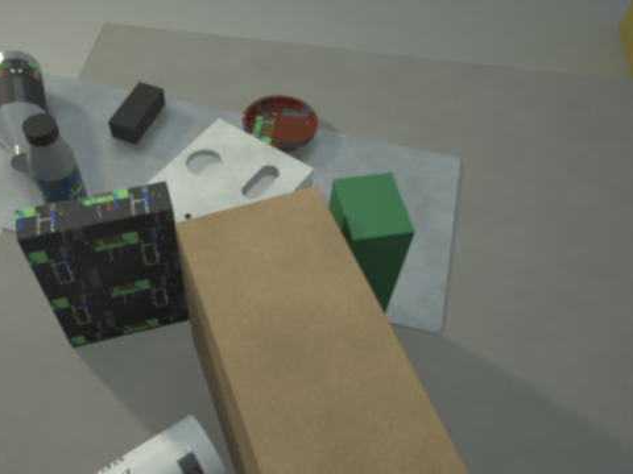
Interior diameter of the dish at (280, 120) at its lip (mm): 80
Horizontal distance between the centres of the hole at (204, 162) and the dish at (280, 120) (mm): 119
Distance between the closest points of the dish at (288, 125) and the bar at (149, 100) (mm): 101
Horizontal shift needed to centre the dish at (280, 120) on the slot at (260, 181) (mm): 113
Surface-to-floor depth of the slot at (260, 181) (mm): 17
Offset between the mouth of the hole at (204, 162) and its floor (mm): 9
